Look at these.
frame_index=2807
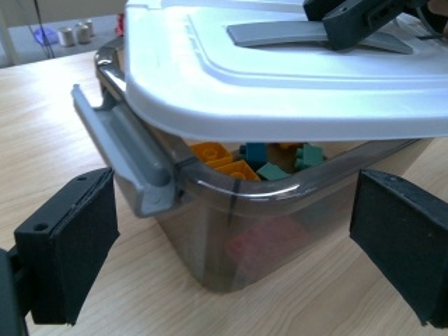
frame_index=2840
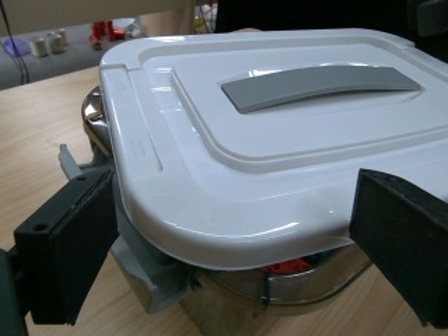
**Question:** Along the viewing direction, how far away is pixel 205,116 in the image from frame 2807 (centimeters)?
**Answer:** Approximately 11.9 centimetres.

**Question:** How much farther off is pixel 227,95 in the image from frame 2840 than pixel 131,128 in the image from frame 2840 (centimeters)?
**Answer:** Approximately 4.7 centimetres.

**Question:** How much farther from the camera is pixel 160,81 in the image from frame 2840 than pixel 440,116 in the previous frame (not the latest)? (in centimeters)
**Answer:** 2.6 centimetres.

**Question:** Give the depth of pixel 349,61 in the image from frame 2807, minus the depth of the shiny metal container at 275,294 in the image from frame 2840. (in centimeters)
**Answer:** 7.8 centimetres.

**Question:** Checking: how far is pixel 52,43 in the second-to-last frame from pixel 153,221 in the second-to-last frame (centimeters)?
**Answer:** Approximately 221.6 centimetres.

